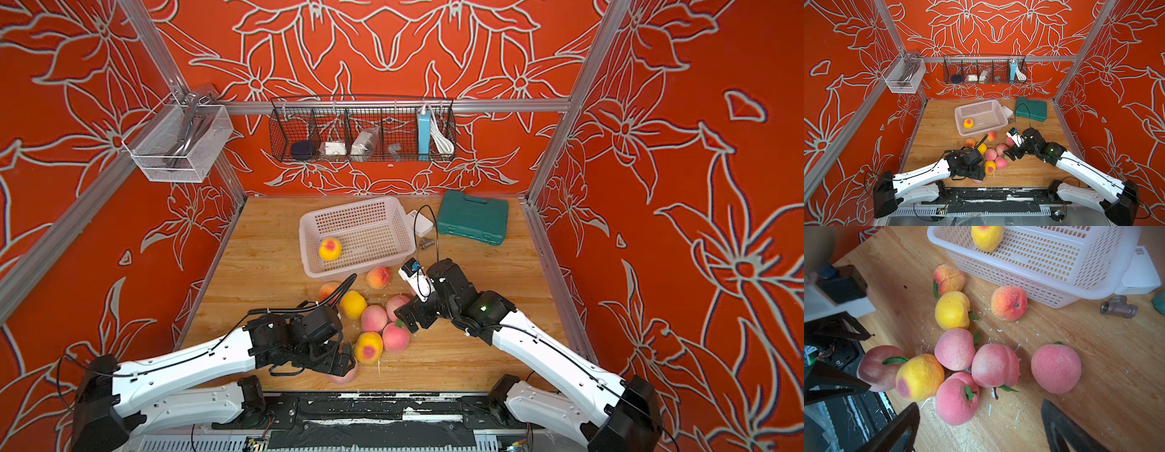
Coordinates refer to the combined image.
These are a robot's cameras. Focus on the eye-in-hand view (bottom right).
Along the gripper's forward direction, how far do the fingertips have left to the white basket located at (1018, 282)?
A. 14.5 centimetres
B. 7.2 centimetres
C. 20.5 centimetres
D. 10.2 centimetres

C

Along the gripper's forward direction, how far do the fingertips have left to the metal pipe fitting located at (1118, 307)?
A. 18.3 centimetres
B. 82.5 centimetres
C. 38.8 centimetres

A

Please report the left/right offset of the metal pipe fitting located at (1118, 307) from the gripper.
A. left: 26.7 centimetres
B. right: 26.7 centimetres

B

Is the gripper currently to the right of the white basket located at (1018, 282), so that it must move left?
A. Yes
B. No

B

